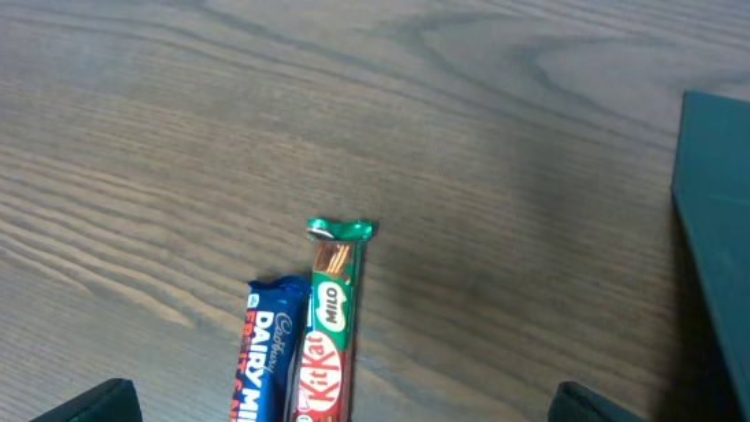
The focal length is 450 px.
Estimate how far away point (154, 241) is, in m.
0.292
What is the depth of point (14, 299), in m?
0.287
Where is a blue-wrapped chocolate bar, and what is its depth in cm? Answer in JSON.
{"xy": [279, 296], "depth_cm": 25.2}
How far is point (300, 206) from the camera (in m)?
0.292
